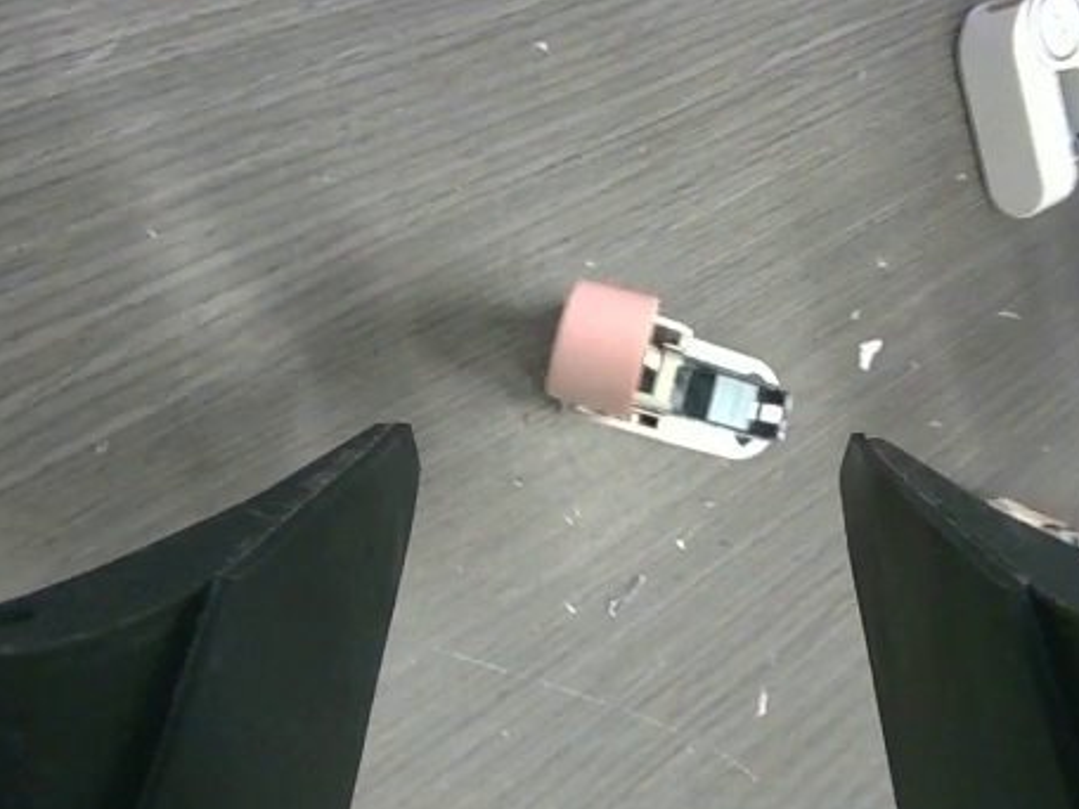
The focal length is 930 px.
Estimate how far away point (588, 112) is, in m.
0.227
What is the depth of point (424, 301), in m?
0.209
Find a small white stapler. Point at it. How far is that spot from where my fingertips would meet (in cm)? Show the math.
Where the fingertips would meet: at (625, 447), depth: about 14.9 cm
Small white stapler: at (1042, 100), depth: about 27.7 cm
Ahead = object depth - fingertip depth = 27.7 - 14.9 = 12.8 cm
Right of the fingertips: about 12.3 cm
Down from the fingertips: about -8.9 cm
Total distance = sqrt(ahead^2 + right^2 + down^2) = sqrt(12.8^2 + 12.3^2 + (-8.9)^2) = 19.9 cm
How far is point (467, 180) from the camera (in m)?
0.213
